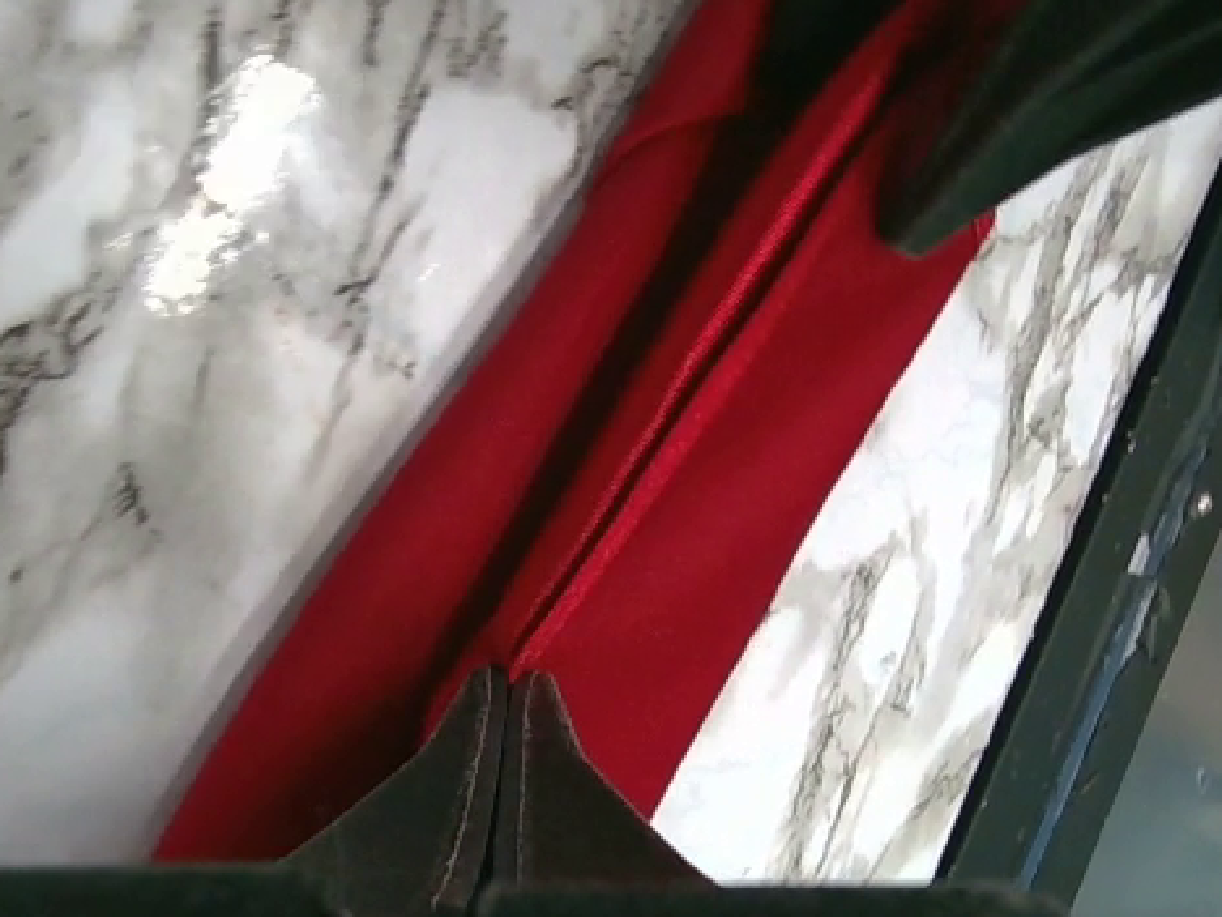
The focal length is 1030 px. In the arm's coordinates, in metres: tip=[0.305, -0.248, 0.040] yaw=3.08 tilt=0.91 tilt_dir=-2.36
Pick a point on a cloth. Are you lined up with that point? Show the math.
Cloth: at (594, 521)
Going straight down, the gripper lands at: (454, 668)
Error right in the image ≈ 0.020 m
Error up in the image ≈ 0.022 m
Image right, in the arm's axes = (cos(yaw), sin(yaw)) = (cos(3.08), sin(3.08)) = (-0.998, 0.062)
Image up, in the arm's axes = (-sin(yaw), cos(yaw)) = (-0.062, -0.998)
Move = error right · image right + error up · image up = 0.020 · (-0.998, 0.062) + 0.022 · (-0.062, -0.998) = (-0.021, -0.021) m
New position = tip + move = (0.305, -0.248) + (-0.021, -0.021) = (0.284, -0.269) m
Distance to move = √((-0.021)² + (-0.021)²) = 0.030 m
Lined up (within 0.02 m)? 0.030 ≥ 0.02, so no
